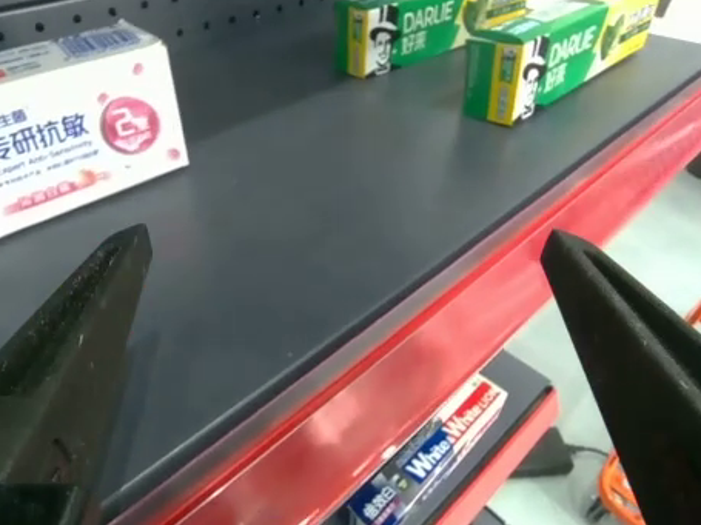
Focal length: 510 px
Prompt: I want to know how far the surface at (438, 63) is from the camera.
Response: Approximately 37.5 cm.

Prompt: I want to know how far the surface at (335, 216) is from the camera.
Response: Approximately 21.7 cm.

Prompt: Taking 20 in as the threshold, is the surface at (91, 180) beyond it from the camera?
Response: No.

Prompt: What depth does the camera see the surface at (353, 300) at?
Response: Approximately 18.6 cm.

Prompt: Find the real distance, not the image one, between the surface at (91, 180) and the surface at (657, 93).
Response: Approximately 34.5 cm.

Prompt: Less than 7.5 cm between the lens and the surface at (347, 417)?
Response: No.

